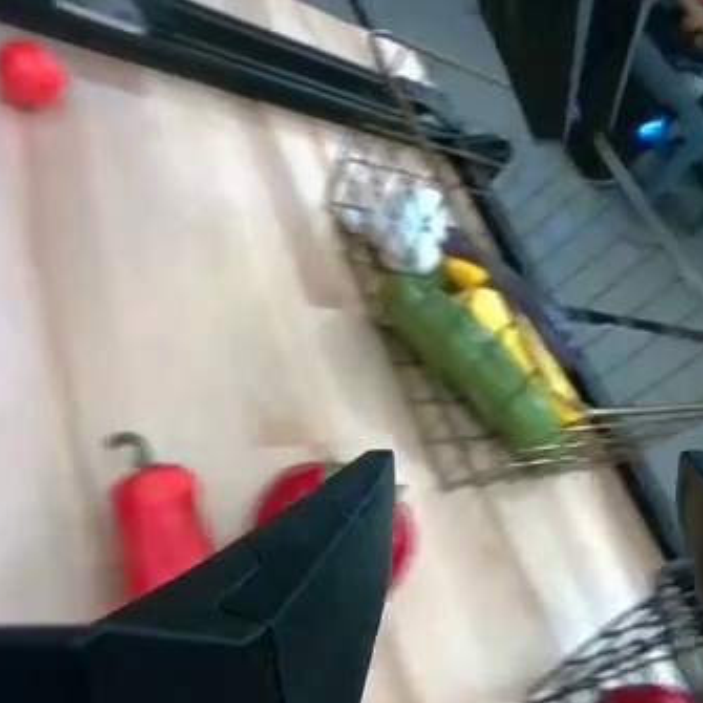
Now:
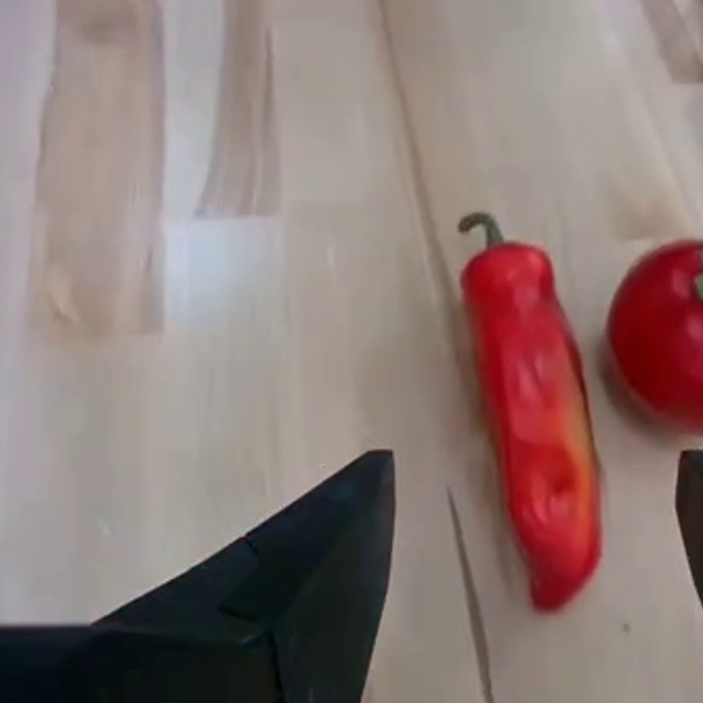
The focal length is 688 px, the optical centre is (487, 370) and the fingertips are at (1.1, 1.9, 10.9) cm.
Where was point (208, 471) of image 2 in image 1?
out of view
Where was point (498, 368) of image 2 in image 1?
[142, 580]
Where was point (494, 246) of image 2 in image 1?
[143, 466]
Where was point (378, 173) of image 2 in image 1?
[22, 383]
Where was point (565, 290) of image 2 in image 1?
[208, 495]
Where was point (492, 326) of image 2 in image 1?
[137, 539]
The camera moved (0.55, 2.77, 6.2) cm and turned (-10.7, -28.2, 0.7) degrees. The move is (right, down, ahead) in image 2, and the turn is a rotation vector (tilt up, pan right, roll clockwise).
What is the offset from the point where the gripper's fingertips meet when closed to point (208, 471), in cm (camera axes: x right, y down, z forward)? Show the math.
In image 1: out of view, so can't triangulate
Estimated depth ≈ 21.6 cm
Right of the camera = (x - centre x) * depth / focal length = (208 - 487) * 21.6 / 688 = -8.8 cm
Down from the camera = (y - centre y) * depth / focal length = (471 - 370) * 21.6 / 688 = 3.2 cm
From the fingertips = (right, down, depth) - fingertips = (-8.8, 3.2, 21.6) - (1.1, 1.9, 10.9) = (-9.9, 1.3, 10.7) cm
If I closed now, would that point be between the fingertips? no
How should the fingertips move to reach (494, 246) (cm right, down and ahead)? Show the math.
In image 1: (143, 466)
Lens distortion: small
With the camera's turn undone = (143, 466) rotated by (10.7, 28.2, -0.7) degrees = (509, 333)
Shift in y = 333 - 246 = 87 px
Pixels from centre = 333 - 370 = -37 px
Depth = (focal length * move down - pixels from centre * move ahead) / shift = (688 * 2.77 - (-37) * 6.2) / 87 = (1905.76 - (-229.4)) / 87 = 2135.16 / 87 = 24.5 cm
Right of the camera = (x - centre x) * depth / focal length = (494 - 487) * 24.5 / 688 = 0.2 cm
Down from the camera = (y - centre y) * depth / focal length = (246 - 370) * 24.5 / 688 = -4.4 cm
From the fingertips = (right, down, depth) - fingertips = (0.2, -4.4, 24.5) - (1.1, 1.9, 10.9) = (-0.9, -6.3, 13.6) cm
If I closed now, would that point be between the fingertips? no
